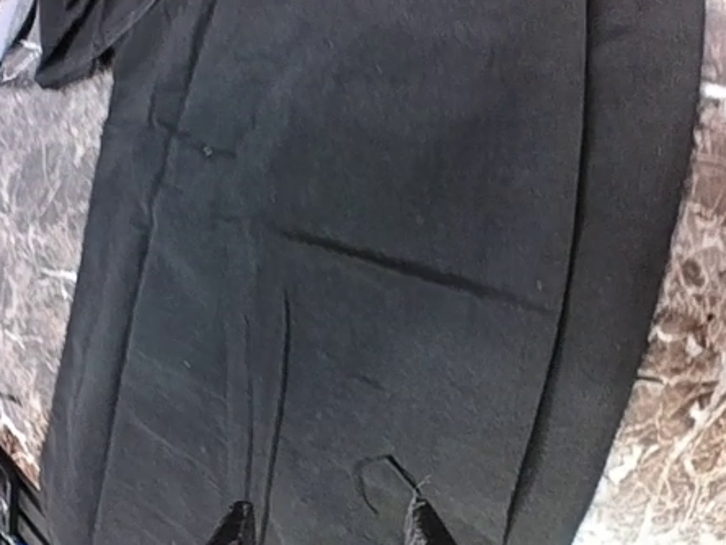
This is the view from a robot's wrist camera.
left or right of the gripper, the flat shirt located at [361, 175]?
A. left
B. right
B.
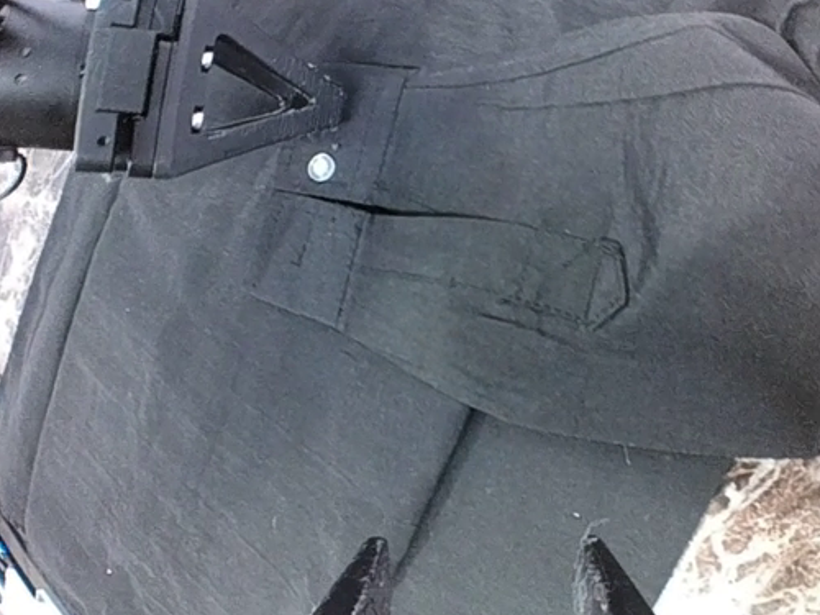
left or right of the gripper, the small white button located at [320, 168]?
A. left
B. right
A.
